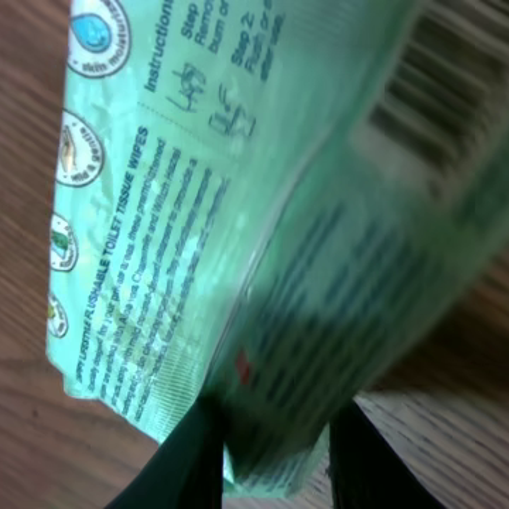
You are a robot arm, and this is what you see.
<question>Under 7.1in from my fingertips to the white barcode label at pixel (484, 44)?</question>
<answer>yes</answer>
